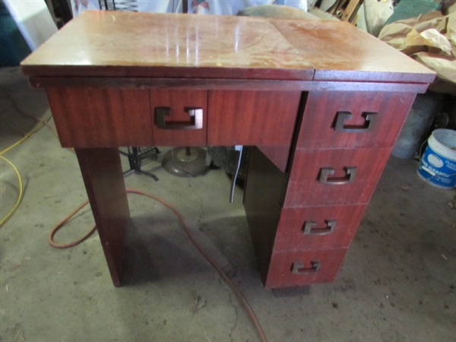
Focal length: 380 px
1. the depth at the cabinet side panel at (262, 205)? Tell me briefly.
1.22 m, roughly.
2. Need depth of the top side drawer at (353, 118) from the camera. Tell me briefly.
It's 0.87 m away.
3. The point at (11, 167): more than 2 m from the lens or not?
no
